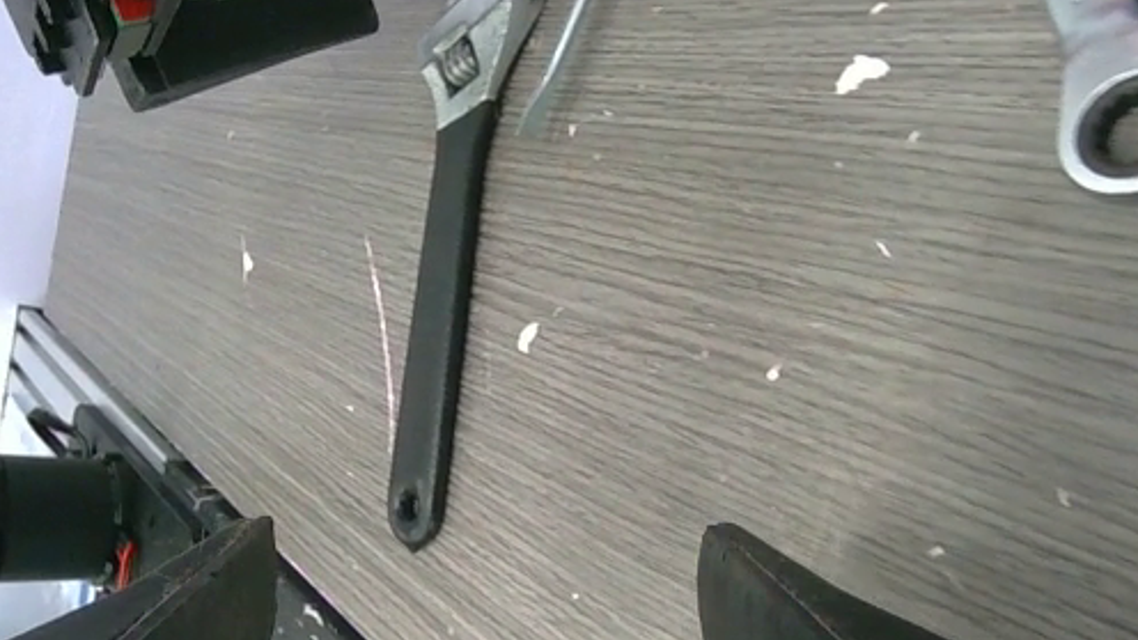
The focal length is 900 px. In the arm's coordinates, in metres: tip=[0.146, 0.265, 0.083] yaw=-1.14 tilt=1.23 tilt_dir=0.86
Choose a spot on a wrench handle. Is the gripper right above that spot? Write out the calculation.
Wrench handle: pixel (450, 235)
Where the gripper would land: (742, 551)
Offset right in the image ~ -0.091 m
Offset up in the image ~ 0.098 m
Image right, in the arm's axes = (cos(yaw), sin(yaw)) = (cos(-1.14), sin(-1.14)) = (0.418, -0.909)
Image up, in the arm's axes = (-sin(yaw), cos(yaw)) = (0.909, 0.418)
Move = offset right * image right + offset up * image up = -0.091 * (0.418, -0.909) + 0.098 * (0.909, 0.418) = (0.051, 0.124) m
Target = tip + move = (0.146, 0.265) + (0.051, 0.124) = (0.197, 0.389) m
Length of the move = sqrt(0.051**2 + 0.124**2) = 0.134 m
Lined up (within 0.02 m)? 0.134 >= 0.02, so no
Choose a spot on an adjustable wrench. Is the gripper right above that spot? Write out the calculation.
Adjustable wrench: pixel (471, 47)
Where the gripper would land: (742, 551)
Offset right in the image ~ -0.078 m
Offset up in the image ~ 0.153 m
Image right, in the arm's axes = (cos(yaw), sin(yaw)) = (cos(-1.14), sin(-1.14)) = (0.418, -0.909)
Image up, in the arm's axes = (-sin(yaw), cos(yaw)) = (0.909, 0.418)
Move = offset right * image right + offset up * image up = -0.078 * (0.418, -0.909) + 0.153 * (0.909, 0.418) = (0.106, 0.135) m
Target = tip + move = (0.146, 0.265) + (0.106, 0.135) = (0.252, 0.400) m
Length of the move = sqrt(0.106**2 + 0.135**2) = 0.172 m
Lined up (within 0.02 m)? 0.172 >= 0.02, so no
